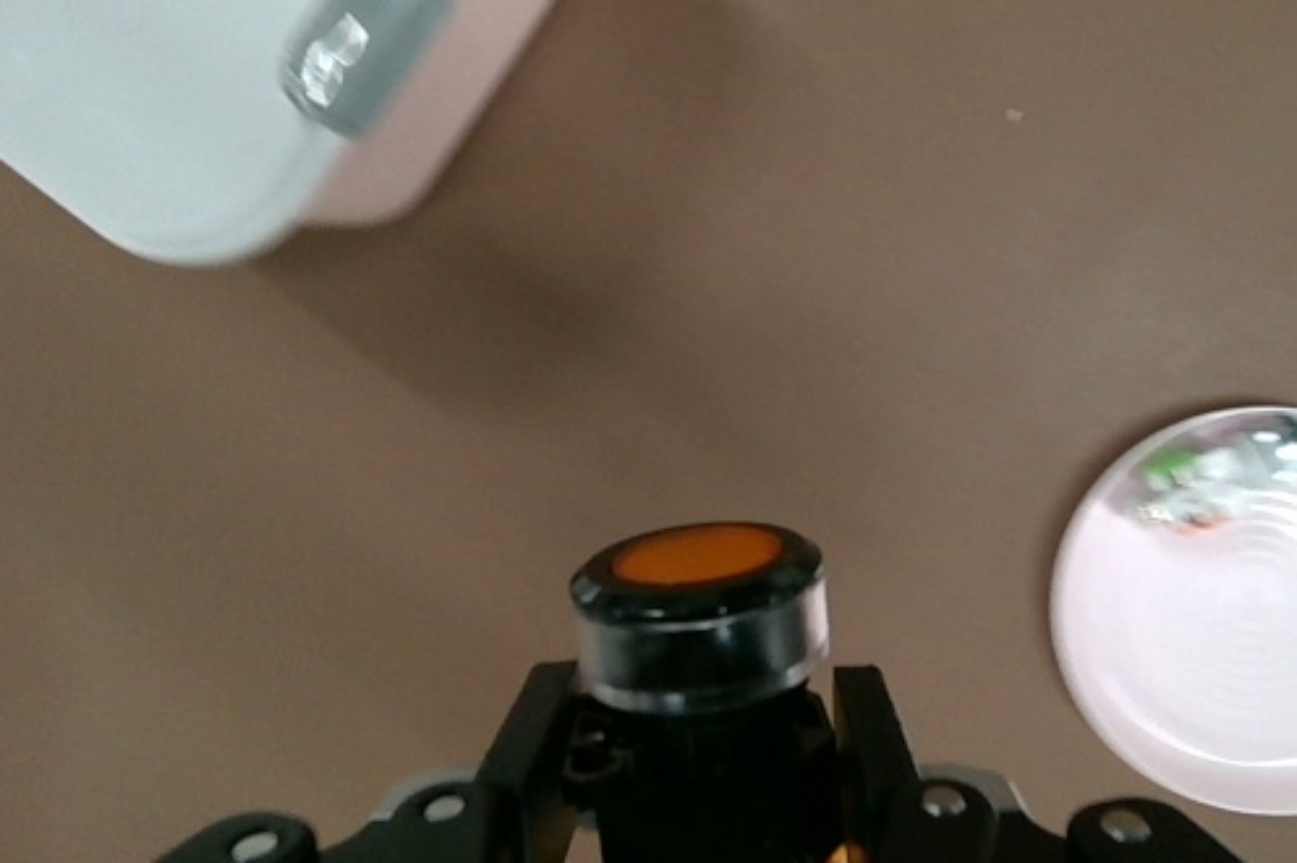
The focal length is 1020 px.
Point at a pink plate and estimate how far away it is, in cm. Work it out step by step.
Location: (1290, 628)
Endpoints: (1273, 406), (1273, 814)
Apparent size = 814 - 406 = 408 px
True size: about 18.7 cm
Depth = focal length * true size / apparent size = 1020 * 18.7 / 408 = 46.8 cm
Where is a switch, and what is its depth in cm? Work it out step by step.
Location: (699, 618)
Endpoints: (580, 632), (827, 606)
Apparent size = sqrt((827 - 580)^2 + (632 - 606)^2) = 248 px
True size: about 3.3 cm
Depth = focal length * true size / apparent size = 1020 * 3.3 / 248 = 13.6 cm
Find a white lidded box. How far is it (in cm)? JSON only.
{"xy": [192, 1], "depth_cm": 36.4}
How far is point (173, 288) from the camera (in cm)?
53.6
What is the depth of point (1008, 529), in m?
0.481
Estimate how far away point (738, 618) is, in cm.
12.7
